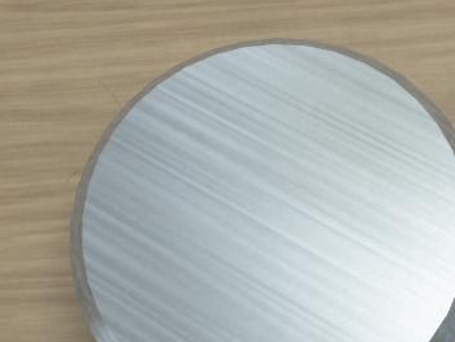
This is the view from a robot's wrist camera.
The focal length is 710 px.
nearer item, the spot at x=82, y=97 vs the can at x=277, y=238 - The can at x=277, y=238
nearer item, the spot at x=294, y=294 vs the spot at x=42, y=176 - The spot at x=294, y=294
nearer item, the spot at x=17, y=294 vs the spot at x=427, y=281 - The spot at x=427, y=281
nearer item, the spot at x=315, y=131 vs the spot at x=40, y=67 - The spot at x=315, y=131
